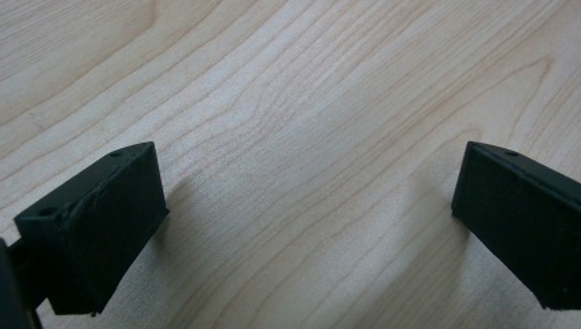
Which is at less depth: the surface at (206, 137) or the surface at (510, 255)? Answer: The surface at (510, 255)
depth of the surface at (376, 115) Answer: 11.2 cm
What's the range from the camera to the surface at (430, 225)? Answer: 9.8 cm
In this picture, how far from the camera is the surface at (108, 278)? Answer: 6.3 cm
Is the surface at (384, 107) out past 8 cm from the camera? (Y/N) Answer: Y
